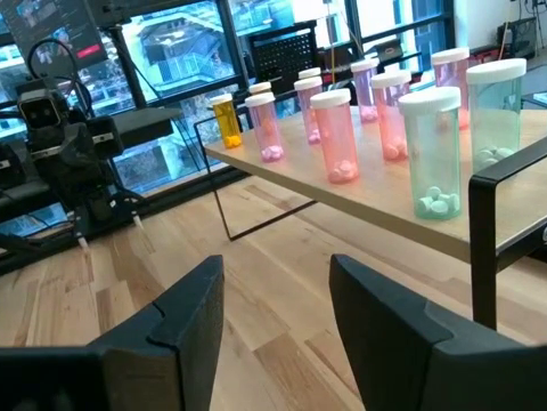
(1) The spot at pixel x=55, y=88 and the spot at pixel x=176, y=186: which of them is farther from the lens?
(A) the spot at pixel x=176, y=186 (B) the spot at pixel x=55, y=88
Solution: A
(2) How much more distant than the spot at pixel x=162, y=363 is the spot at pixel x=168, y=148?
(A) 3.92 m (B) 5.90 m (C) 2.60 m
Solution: C
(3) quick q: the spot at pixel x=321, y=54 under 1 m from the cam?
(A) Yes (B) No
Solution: B
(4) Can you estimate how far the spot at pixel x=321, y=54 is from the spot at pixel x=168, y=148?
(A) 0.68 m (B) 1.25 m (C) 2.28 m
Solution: B
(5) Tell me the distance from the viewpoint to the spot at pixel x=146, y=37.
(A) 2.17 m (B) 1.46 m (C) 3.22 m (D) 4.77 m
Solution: A
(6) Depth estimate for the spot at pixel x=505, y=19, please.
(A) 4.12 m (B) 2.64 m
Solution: B
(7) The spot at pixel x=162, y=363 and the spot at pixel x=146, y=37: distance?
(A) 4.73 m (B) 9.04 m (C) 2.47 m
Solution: C
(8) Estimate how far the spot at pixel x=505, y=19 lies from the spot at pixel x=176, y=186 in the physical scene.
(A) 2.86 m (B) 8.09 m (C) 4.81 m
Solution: A
